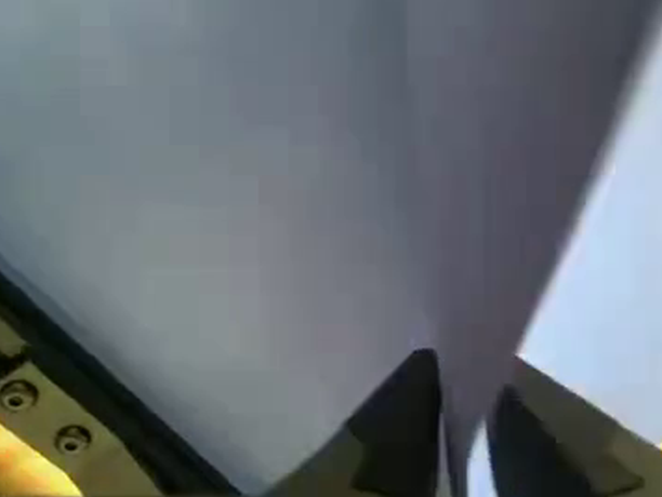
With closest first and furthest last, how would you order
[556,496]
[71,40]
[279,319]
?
[556,496] < [71,40] < [279,319]

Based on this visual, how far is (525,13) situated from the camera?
0.17 m

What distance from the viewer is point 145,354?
0.19 m

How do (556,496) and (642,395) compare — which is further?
(642,395)

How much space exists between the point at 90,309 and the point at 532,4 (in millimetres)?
158

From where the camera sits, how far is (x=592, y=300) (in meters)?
0.22

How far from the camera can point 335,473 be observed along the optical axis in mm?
62

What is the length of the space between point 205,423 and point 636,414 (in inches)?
7.03

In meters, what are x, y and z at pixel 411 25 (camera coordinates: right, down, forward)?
(0.023, -0.063, 0.171)

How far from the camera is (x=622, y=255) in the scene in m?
0.21

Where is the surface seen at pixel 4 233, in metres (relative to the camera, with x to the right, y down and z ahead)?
(-0.086, -0.004, 0.173)

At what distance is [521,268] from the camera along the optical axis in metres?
0.21

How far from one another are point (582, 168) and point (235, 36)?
0.12 metres

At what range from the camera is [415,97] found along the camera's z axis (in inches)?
7.00

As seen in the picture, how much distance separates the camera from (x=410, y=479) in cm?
6.1

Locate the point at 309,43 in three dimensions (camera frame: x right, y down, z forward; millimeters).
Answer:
(-5, -56, 170)

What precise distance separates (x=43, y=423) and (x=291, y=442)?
77 millimetres

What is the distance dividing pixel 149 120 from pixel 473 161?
0.09m

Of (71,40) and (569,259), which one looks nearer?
(71,40)

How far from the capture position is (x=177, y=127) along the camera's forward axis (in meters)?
0.17

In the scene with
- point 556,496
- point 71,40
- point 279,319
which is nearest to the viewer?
point 556,496

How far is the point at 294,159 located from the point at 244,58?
3.0cm

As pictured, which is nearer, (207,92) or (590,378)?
(207,92)
